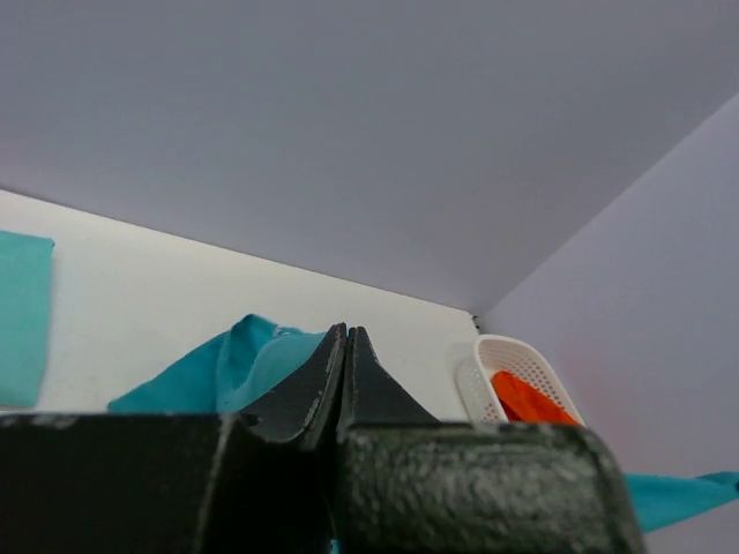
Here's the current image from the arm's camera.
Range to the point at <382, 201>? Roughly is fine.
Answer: 0.75 m
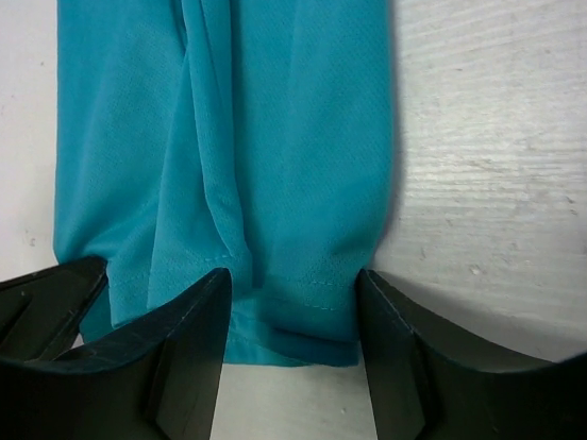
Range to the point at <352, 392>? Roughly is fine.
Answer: 0.15 m
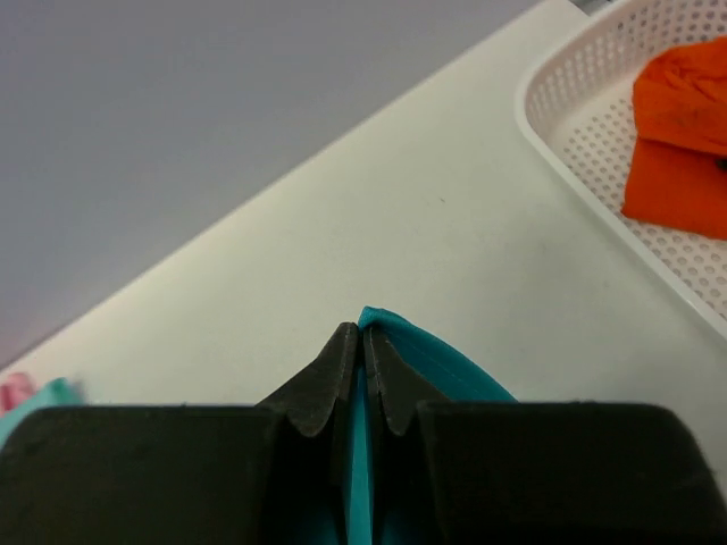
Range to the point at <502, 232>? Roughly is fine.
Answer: 0.47 m
